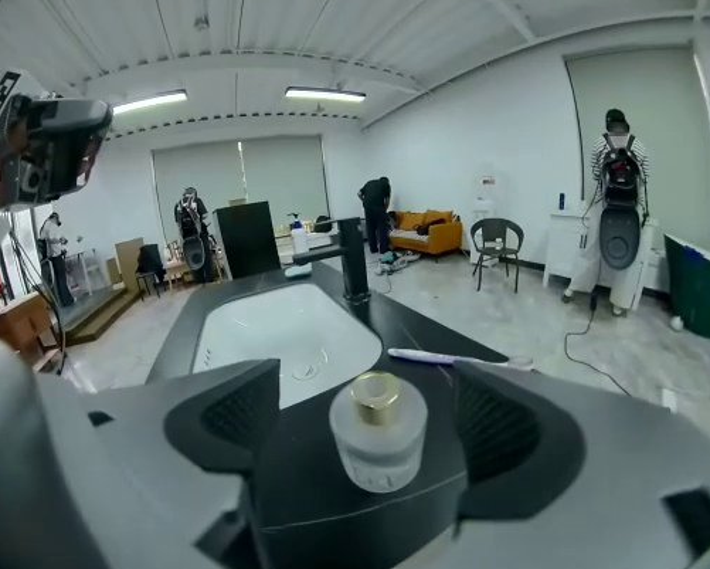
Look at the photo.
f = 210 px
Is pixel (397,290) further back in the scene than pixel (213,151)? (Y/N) N
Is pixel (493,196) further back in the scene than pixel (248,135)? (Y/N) N
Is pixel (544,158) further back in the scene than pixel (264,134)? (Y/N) N
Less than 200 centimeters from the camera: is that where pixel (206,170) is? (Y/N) N
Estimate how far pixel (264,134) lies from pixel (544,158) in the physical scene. approximately 462 centimeters
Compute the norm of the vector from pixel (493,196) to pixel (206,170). approximately 484 centimeters
